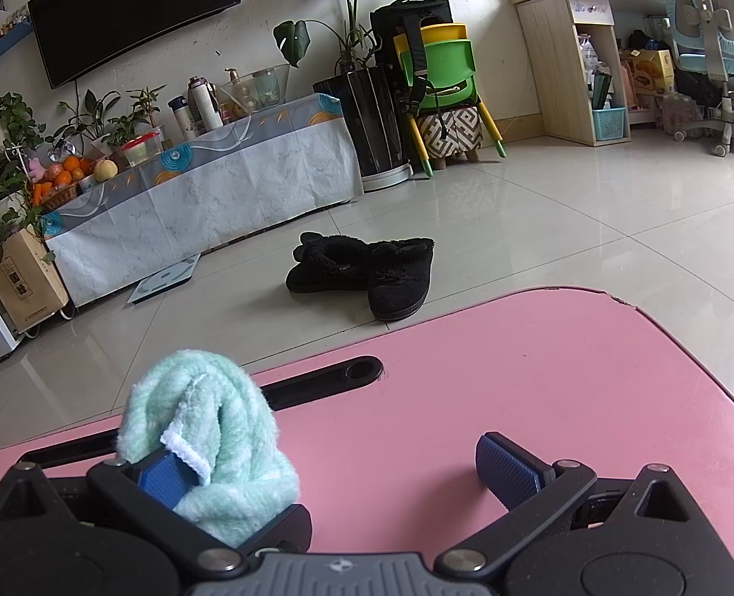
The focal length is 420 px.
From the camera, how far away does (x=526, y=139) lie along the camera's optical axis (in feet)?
5.902

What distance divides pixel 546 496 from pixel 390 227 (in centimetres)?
113.8

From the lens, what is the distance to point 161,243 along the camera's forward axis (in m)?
1.403

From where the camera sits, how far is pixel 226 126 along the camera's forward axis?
1.306 meters

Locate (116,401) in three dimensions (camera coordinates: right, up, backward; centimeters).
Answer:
(-53.9, -21.3, -76.3)

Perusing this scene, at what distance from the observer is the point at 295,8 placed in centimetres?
141.9

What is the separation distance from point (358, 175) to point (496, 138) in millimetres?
577

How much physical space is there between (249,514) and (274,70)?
1.645 meters

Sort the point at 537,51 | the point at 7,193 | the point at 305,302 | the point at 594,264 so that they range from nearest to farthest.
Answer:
the point at 594,264 → the point at 305,302 → the point at 7,193 → the point at 537,51

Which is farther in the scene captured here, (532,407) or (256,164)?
(256,164)

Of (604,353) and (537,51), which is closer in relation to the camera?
(604,353)

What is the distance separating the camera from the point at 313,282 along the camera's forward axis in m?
0.917

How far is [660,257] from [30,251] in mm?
1883

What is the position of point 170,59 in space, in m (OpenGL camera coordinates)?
(-0.791, 1.024, -1.403)

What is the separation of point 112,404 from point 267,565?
89.9cm

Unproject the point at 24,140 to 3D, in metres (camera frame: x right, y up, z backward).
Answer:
(-1.428, 0.725, -1.242)

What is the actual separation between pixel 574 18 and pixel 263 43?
1.276 meters

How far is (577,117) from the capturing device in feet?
5.073

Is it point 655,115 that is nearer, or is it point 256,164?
point 256,164

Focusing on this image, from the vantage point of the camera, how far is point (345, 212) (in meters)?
1.426

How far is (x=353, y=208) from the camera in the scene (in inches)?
56.38

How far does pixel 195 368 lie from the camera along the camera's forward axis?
0.446 feet

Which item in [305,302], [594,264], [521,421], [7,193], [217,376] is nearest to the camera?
[217,376]
